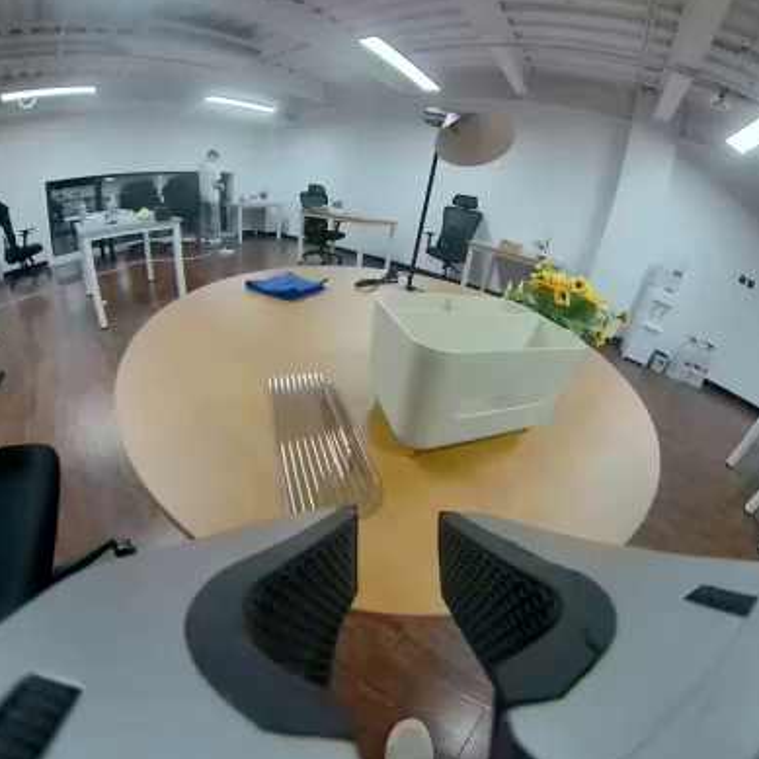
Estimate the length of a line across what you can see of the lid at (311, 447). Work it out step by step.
True size ≈ 7.9 cm
Opposite edges: (278, 454), (359, 439)
Size in pixels = √((359 − 278)² + (454 − 439)²) = 82 px
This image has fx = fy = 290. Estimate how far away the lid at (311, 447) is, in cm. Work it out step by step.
Distance from the camera = focal length × true size / size in pixels = 290 × 7.9 / 82 = 27.9 cm
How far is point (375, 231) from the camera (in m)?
4.163
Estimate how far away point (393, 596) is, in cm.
16.5
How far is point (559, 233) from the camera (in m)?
3.087
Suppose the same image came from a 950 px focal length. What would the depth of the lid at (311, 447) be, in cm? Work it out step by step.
Distance from the camera = focal length × true size / size in pixels = 950 × 7.9 / 82 = 91.5 cm
